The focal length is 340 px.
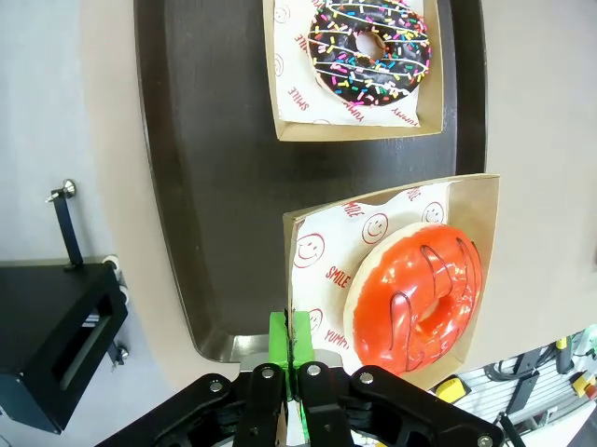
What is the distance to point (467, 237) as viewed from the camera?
0.550 feet

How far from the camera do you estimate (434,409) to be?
0.079 m

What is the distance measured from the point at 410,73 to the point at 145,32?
20.9cm

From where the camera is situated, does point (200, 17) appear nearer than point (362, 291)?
No

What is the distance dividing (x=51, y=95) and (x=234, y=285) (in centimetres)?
117.5

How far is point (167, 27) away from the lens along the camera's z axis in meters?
0.231

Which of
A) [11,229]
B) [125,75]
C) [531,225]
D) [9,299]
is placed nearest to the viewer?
[125,75]

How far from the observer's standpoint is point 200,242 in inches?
12.03

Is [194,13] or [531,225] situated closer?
[194,13]

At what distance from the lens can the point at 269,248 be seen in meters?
0.312

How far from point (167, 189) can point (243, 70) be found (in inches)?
4.63

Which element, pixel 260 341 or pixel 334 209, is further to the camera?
pixel 260 341

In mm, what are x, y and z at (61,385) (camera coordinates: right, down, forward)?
(-709, 472, 755)

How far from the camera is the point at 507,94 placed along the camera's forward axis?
269mm

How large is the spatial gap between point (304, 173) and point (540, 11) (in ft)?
1.033

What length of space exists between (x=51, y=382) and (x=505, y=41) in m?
1.175

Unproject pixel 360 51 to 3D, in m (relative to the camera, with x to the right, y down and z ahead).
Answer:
(0.046, -0.129, 0.222)

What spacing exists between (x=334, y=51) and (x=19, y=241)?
1589mm

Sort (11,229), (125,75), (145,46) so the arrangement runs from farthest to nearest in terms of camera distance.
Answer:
(11,229)
(125,75)
(145,46)

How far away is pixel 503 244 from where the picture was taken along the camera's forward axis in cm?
32.9

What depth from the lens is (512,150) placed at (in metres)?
0.290

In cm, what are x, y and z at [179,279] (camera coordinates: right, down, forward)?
(-10.7, 4.7, 29.3)

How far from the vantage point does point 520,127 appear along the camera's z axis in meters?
0.281
